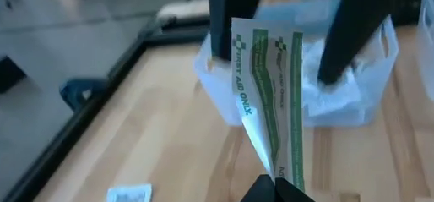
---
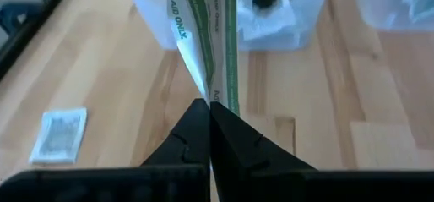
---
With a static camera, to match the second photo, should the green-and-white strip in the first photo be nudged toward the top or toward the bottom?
toward the top
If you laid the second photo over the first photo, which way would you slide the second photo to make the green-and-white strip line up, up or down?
down
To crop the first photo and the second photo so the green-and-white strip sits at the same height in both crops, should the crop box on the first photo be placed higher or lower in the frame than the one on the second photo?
lower
